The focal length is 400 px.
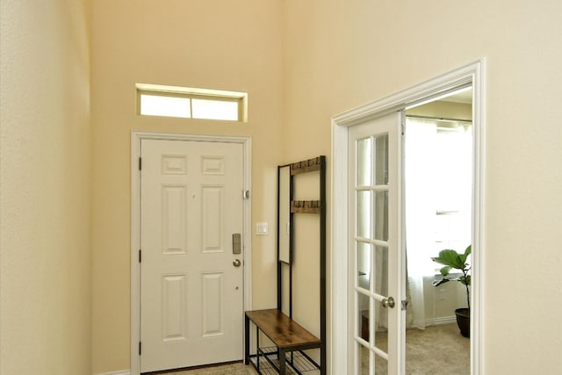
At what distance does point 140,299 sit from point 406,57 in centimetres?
282

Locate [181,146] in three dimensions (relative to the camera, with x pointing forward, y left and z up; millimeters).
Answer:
(3588, 889, 368)

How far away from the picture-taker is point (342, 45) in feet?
9.05

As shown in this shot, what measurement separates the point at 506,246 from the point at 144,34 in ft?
10.6

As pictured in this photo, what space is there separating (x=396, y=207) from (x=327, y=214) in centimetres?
74

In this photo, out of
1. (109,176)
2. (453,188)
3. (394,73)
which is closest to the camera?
(394,73)

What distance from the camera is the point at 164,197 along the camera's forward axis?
354 centimetres

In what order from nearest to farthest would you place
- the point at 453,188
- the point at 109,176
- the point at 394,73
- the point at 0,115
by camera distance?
the point at 0,115, the point at 394,73, the point at 109,176, the point at 453,188

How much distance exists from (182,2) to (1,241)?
3053 millimetres

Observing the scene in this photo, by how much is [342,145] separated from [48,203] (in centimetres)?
182

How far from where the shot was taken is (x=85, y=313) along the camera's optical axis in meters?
2.94

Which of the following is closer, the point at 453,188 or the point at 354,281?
the point at 354,281

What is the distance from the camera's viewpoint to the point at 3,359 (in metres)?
1.16

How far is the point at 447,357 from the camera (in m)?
3.98

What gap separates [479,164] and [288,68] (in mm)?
2478

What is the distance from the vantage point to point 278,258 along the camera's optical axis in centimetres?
377

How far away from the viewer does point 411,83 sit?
6.73ft

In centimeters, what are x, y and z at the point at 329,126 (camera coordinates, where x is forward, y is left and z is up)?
(294, -36, 44)

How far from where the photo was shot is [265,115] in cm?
384

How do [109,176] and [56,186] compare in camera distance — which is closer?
[56,186]

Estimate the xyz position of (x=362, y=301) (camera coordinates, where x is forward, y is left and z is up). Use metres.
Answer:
(2.63, -0.53, -0.75)

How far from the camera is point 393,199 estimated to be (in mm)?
2287

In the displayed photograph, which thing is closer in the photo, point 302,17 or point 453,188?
point 302,17
